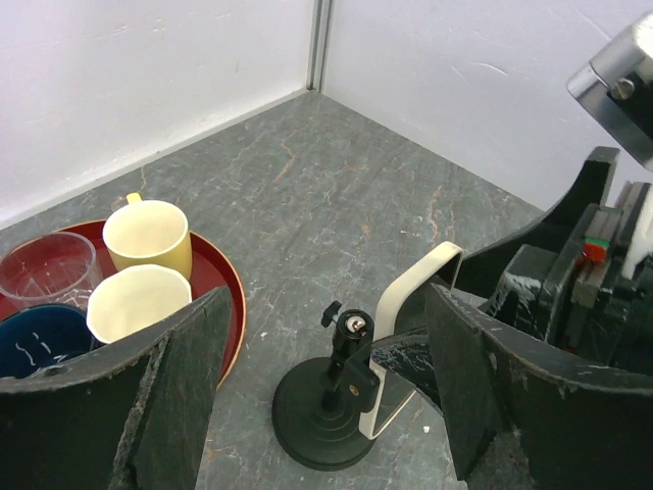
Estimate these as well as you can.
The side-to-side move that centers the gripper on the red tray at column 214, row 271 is 14.6 centimeters left.
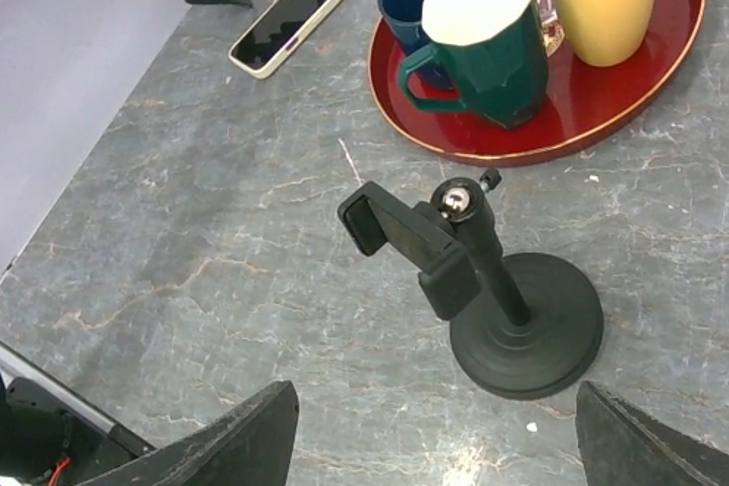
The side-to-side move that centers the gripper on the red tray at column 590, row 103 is 12.7 centimeters right.
